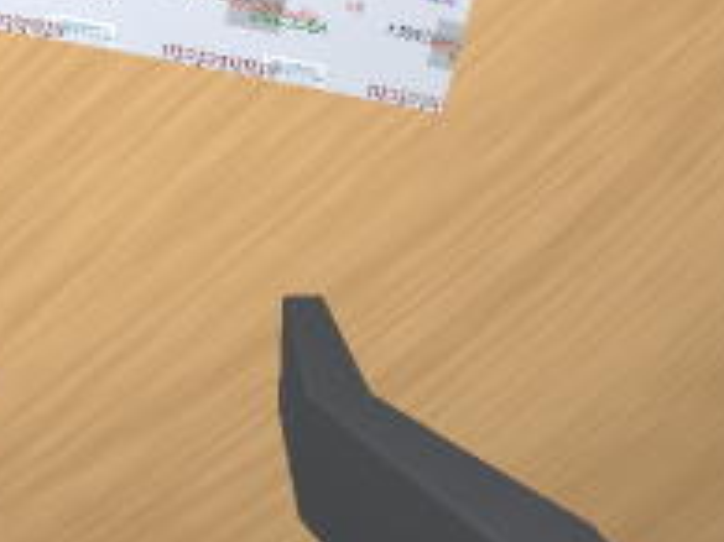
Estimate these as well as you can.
The distance between the lens and point (636, 406) is 50.7 cm.
A straight line from point (677, 87) to point (569, 280) would be 10.9 cm long.
Taking depth into account, point (31, 165) and point (72, 232) are 3.6 cm apart.
